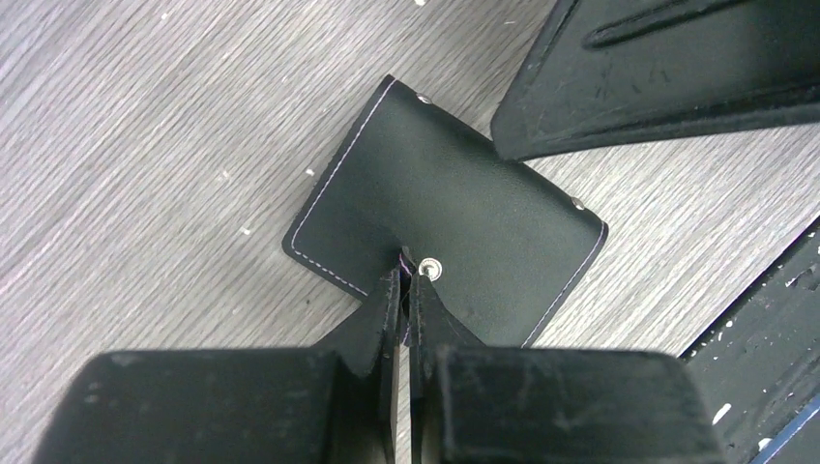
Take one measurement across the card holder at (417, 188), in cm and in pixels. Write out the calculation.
Actual span: about 10.6 cm
Opposite edges: (332, 160), (558, 306)
Span in pixels = sqrt((558 - 332)^2 + (306 - 160)^2) = 269 px
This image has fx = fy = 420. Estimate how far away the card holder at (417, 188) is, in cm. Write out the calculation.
Depth = focal length * actual span / span in pixels = 420 * 10.6 / 269 = 16.6 cm
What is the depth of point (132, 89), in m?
0.157
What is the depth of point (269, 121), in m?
0.162
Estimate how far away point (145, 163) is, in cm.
16.0
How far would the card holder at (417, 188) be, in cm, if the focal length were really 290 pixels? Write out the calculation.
Depth = focal length * actual span / span in pixels = 290 * 10.6 / 269 = 11.4 cm
